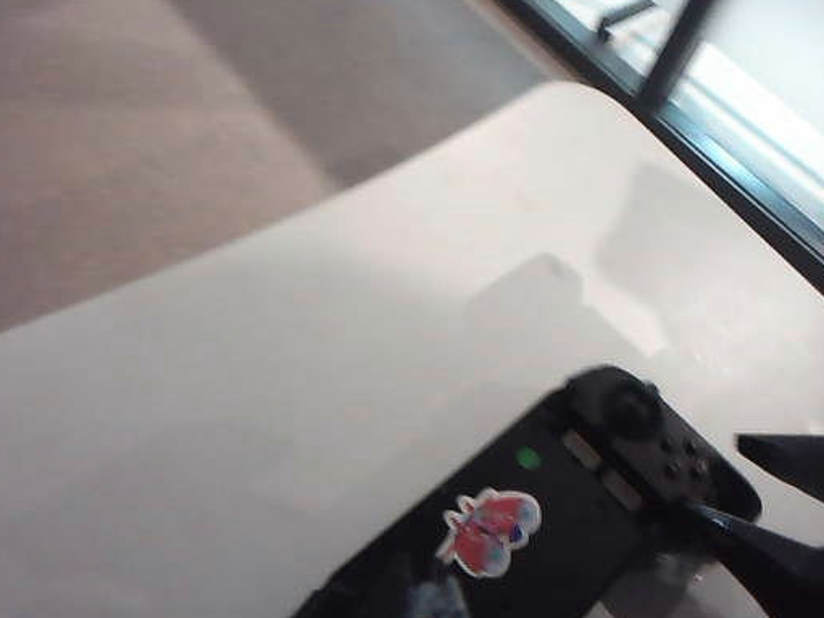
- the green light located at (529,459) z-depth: 13.4 in
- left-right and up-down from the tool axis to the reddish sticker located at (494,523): 0.4 in right, 6.4 in down
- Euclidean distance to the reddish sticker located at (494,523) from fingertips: 9.1 in
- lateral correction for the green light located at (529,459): right
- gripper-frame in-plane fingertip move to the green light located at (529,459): 1.1 in right, 6.0 in down
